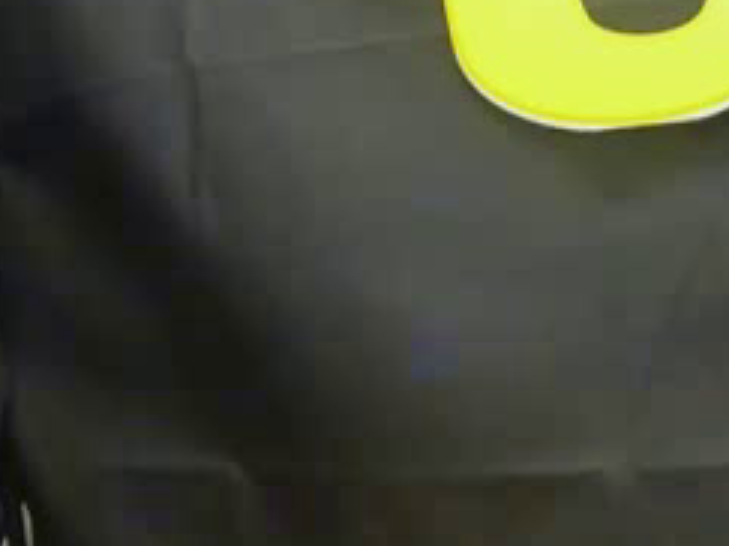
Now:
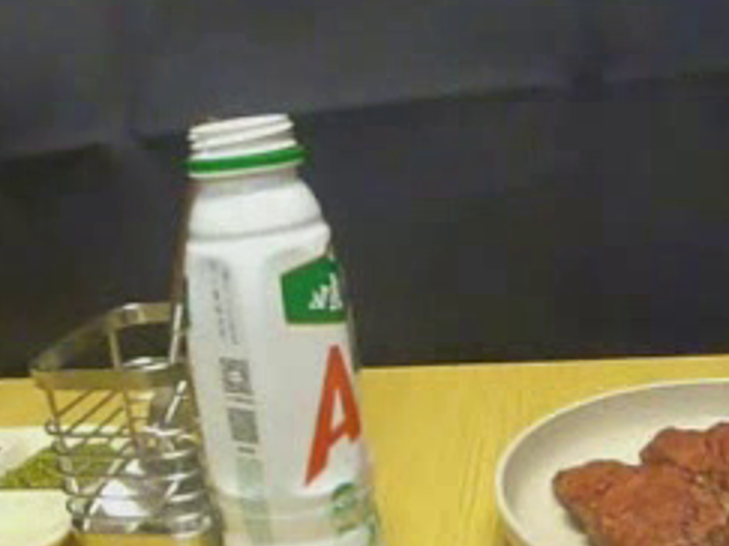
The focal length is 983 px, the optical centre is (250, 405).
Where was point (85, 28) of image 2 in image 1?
[591, 339]
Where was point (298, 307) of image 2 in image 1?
out of view
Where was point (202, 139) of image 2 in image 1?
out of view
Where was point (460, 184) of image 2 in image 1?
out of view
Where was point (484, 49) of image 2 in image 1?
out of view
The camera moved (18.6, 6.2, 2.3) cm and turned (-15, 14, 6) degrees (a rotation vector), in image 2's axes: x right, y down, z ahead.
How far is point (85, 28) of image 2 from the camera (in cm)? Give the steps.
Match in image 1: (591, 339)
Lens distortion: too large to triangulate
Depth: about 67.3 cm
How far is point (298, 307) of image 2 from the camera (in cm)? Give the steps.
Match in image 1: out of view, so can't triangulate
Depth: about 33.4 cm
